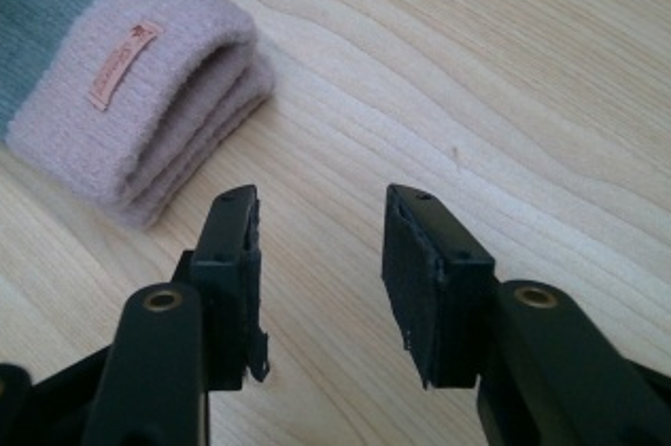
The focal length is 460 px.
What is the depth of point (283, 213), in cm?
16.6
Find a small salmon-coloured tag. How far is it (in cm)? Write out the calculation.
Position in the image: (145, 30)
Opposite edges: (92, 103), (150, 22)
Size in pixels = √((150 − 92)² + (103 − 22)²) = 100 px
True size ≈ 3.1 cm
Distance from the camera = focal length × true size ÷ size in pixels = 460 × 3.1 ÷ 100 = 14.3 cm
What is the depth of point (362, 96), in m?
0.177
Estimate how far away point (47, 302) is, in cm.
16.2
